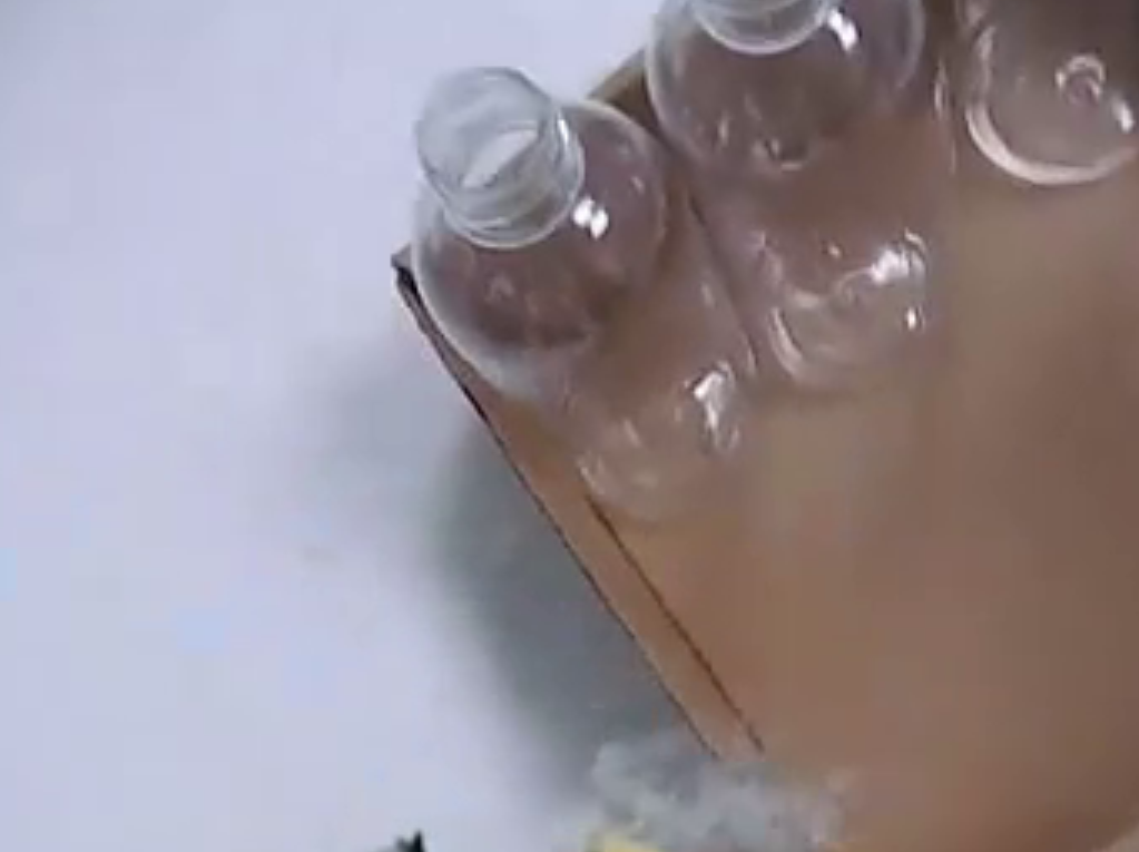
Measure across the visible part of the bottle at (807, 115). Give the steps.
Actual span ≈ 3.9 cm
Opposite edges: (670, 142), (932, 92)
Span in the image = √((932 - 670)² + (142 - 92)²) = 267 px
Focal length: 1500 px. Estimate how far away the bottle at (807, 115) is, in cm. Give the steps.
Depth = focal length × actual span / span in the image = 1500 × 3.9 / 267 = 21.9 cm
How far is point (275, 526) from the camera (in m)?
0.323
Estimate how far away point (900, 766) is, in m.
0.276
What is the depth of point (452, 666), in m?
0.305
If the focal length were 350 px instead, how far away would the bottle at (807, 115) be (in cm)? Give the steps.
Depth = focal length × actual span / span in the image = 350 × 3.9 / 267 = 5.1 cm
